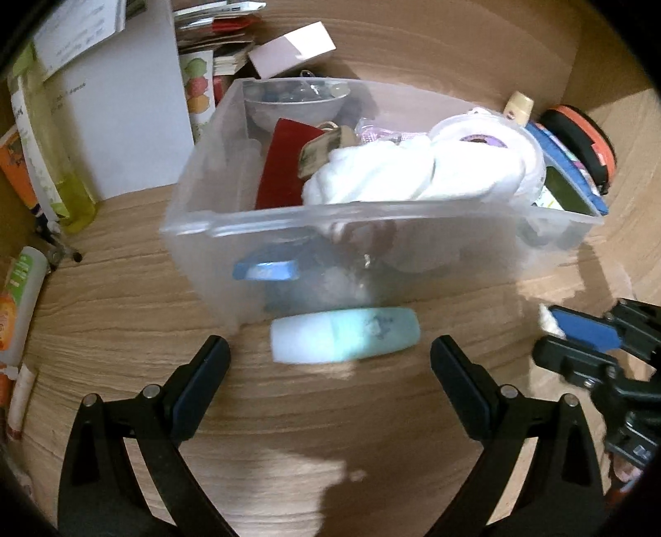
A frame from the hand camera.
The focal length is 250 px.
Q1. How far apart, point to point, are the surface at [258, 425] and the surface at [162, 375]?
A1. It's about 2.2 inches.

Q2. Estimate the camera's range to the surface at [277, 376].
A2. About 4.3 inches from the camera.

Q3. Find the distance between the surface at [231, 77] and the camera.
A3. I'd estimate 5.9 inches.

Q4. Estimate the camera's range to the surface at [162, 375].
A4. It's about 3.9 inches away.

